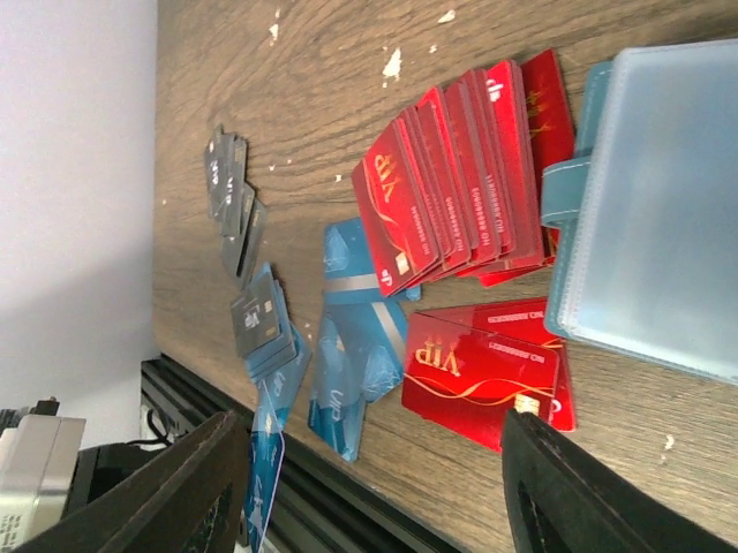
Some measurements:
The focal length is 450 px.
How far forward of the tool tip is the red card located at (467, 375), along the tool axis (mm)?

around 107 millimetres

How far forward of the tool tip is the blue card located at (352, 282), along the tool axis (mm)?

around 186 millimetres

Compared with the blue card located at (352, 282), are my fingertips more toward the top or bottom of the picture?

bottom

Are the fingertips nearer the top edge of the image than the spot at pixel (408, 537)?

yes

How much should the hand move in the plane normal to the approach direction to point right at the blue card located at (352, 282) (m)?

0.013 metres to the left / 0.053 metres down

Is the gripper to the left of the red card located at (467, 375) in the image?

yes

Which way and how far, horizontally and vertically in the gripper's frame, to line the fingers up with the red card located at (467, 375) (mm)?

46 millimetres to the right / 65 millimetres down

